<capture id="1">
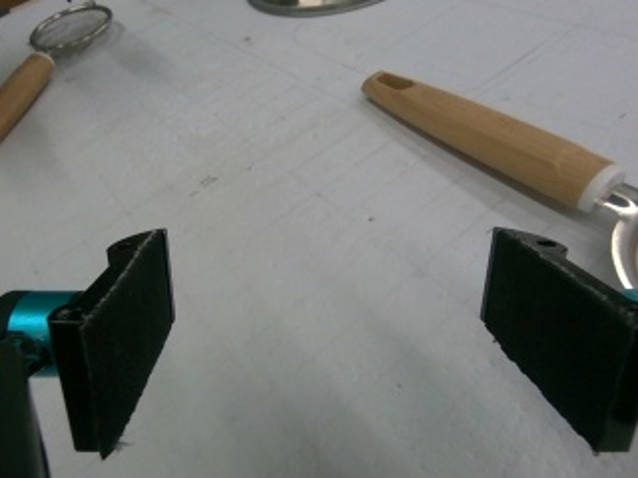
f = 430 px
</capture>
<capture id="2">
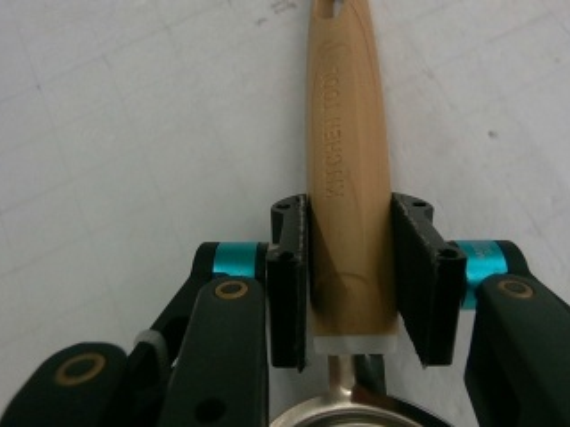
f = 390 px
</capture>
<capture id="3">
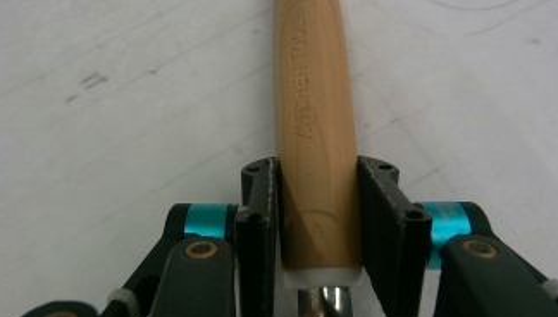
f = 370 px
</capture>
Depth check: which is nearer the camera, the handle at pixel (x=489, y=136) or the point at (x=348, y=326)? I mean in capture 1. It's the point at (x=348, y=326).
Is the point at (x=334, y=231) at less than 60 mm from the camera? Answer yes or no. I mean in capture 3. no
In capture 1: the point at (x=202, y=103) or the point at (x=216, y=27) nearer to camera I'd say the point at (x=202, y=103).
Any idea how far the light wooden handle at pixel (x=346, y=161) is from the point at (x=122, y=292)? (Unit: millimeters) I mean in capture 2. Somewhere around 77 mm.
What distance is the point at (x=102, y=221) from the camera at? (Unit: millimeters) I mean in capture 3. Somewhere near 115 mm.
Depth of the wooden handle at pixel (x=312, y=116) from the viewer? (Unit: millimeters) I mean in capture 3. I'd estimate 94 mm.
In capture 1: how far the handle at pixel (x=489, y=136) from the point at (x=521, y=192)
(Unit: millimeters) Around 26 mm.
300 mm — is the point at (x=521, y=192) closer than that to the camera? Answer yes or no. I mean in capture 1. yes
